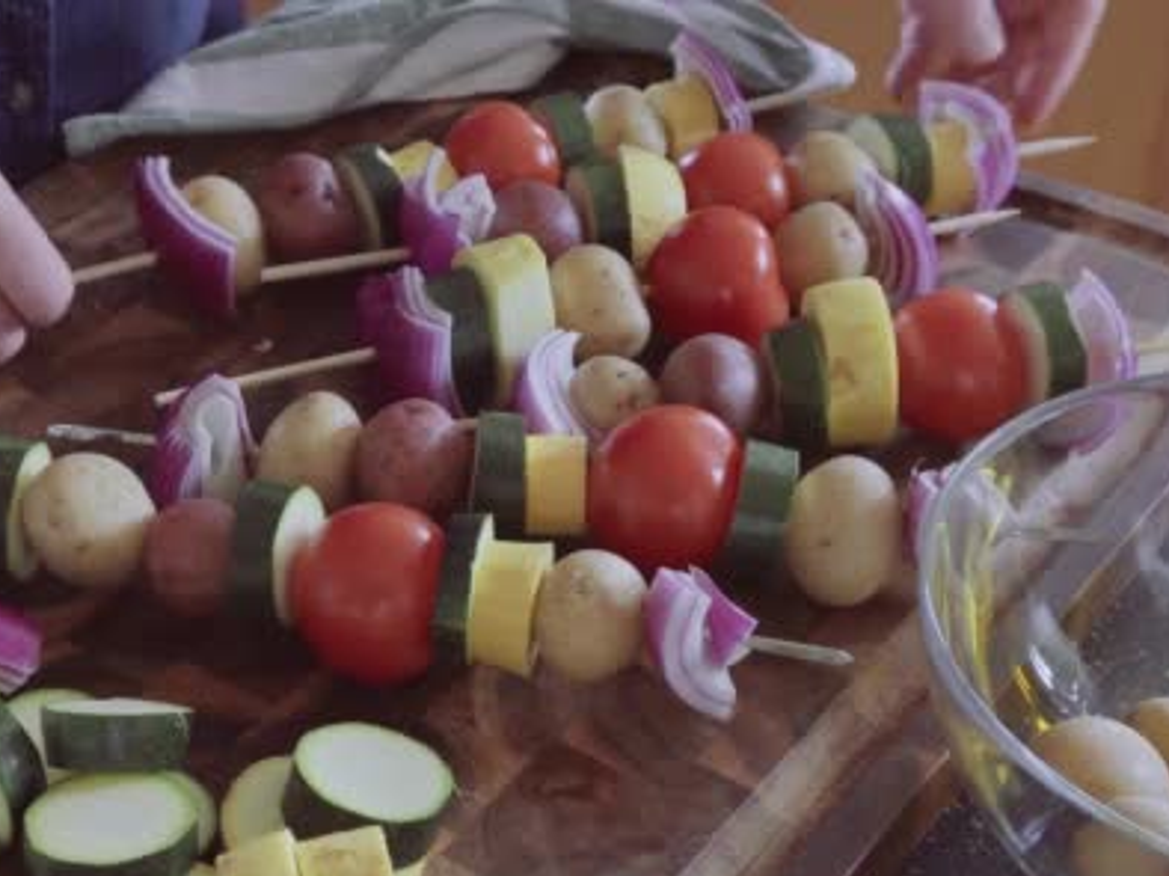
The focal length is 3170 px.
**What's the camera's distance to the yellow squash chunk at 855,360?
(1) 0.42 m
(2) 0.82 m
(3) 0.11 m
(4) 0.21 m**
(2) 0.82 m

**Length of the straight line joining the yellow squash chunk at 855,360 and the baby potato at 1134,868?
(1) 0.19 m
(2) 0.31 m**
(1) 0.19 m

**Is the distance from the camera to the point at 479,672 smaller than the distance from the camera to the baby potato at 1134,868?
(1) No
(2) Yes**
(1) No

